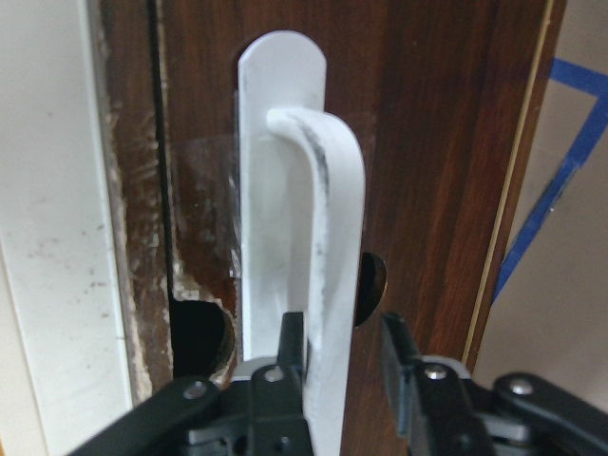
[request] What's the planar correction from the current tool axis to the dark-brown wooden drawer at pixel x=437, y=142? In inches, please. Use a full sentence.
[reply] The in-plane displacement between the gripper axis and the dark-brown wooden drawer at pixel x=437, y=142 amounts to 1.6 inches to the right and 2.6 inches up.
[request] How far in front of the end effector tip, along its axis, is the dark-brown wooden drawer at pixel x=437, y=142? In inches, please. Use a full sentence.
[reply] Ignoring sideways offset, the dark-brown wooden drawer at pixel x=437, y=142 is ahead of the fingertips along the gripper's axis by 1.8 inches.
